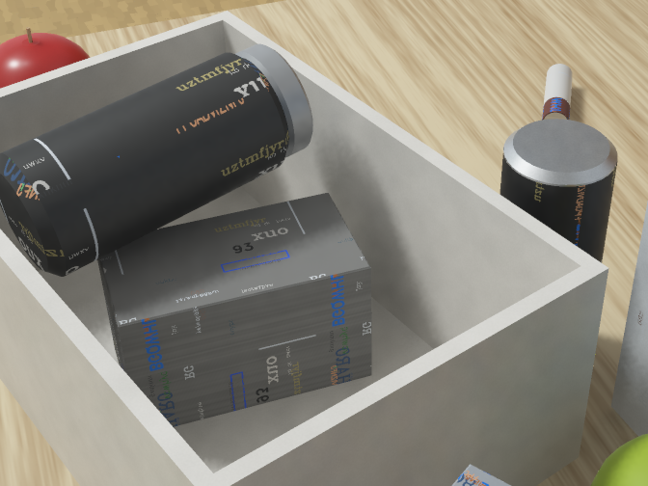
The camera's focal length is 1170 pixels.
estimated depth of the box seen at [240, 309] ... 55.2 centimeters
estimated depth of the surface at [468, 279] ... 56.9 centimeters
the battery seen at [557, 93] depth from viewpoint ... 79.5 centimeters
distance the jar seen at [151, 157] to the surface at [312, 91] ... 11.4 centimeters
